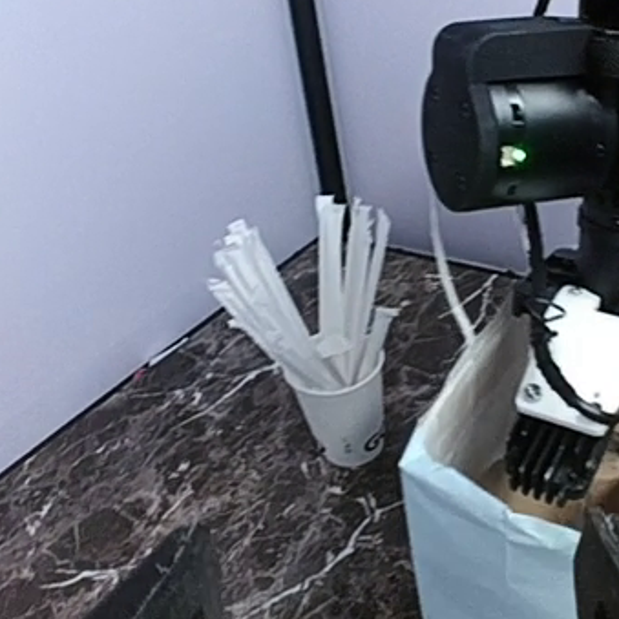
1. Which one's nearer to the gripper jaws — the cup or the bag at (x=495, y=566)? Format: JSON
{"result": "bag"}
